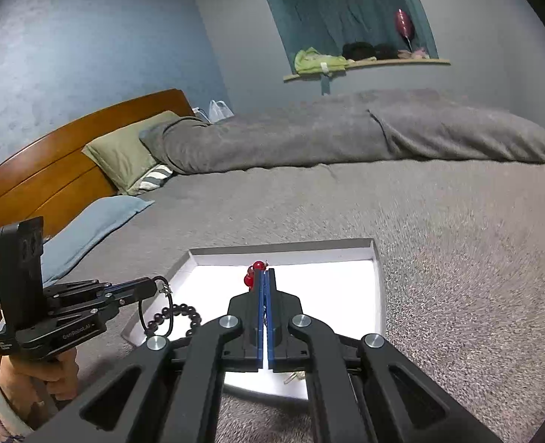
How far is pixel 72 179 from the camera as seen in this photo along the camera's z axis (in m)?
0.855

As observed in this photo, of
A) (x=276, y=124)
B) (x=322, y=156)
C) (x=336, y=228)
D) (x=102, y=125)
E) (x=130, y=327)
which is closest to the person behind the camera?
(x=130, y=327)

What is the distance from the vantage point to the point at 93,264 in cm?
49.9

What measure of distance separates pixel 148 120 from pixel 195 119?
303 mm

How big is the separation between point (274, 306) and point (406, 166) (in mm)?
530

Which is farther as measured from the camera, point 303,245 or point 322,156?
point 322,156

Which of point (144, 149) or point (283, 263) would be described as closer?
point (283, 263)

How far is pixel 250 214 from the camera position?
1.624 feet

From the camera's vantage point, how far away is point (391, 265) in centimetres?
25.6

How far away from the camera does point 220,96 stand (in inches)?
80.82

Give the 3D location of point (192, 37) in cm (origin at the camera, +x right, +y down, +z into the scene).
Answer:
(-77.9, -185.8, 166.5)

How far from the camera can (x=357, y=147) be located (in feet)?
1.862

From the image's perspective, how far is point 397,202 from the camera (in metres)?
0.367

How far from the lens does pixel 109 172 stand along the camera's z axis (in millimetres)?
979

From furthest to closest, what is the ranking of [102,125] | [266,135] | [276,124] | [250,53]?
1. [250,53]
2. [102,125]
3. [276,124]
4. [266,135]

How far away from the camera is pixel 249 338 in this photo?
7.4 cm

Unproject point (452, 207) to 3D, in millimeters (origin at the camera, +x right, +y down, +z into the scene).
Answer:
(304, -22, 298)

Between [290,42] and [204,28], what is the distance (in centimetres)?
99.5

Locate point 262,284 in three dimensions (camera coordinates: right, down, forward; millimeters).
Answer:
(-5, 30, 108)

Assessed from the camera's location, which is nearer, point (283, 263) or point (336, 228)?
point (283, 263)

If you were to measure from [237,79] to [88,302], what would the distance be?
2.475 m

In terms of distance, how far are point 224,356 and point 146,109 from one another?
1.687m

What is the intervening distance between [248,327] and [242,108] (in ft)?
8.200
